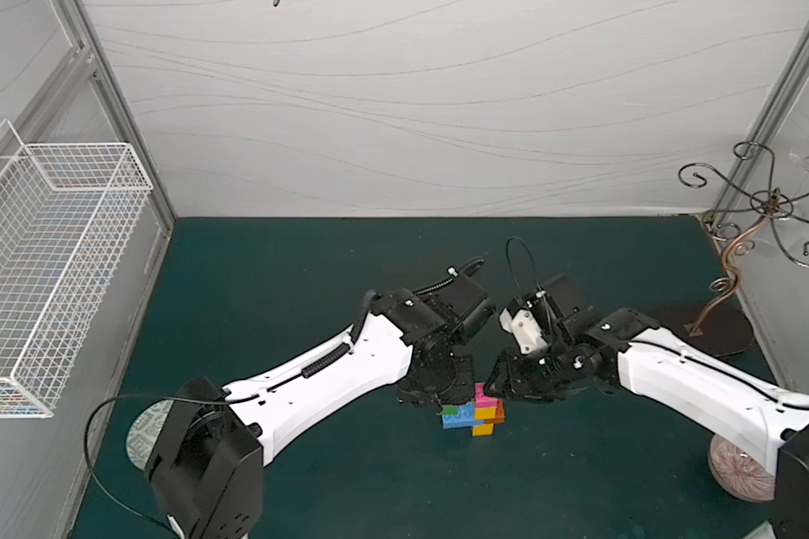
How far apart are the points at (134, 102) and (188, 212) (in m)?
0.265
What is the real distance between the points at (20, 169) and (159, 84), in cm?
32.0
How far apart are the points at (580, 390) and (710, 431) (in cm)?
19.9
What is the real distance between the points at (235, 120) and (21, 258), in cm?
45.3
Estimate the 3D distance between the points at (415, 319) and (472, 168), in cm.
64.9
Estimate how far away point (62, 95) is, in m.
0.858
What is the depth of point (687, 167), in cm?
85.8
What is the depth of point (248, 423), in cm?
46.6
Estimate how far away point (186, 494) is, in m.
0.474
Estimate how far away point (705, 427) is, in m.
0.551
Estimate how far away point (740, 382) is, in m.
0.524
